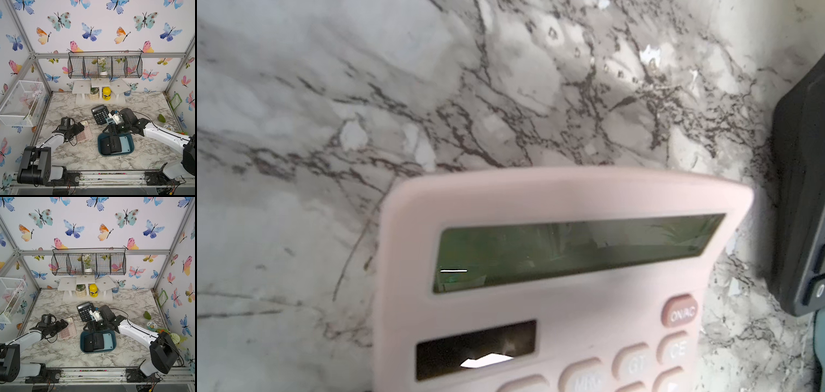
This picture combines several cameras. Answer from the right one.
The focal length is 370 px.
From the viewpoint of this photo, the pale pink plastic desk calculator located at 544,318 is 0.095 m away.
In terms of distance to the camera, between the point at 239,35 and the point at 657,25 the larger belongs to the point at 657,25.
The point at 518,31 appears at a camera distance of 0.128 m.
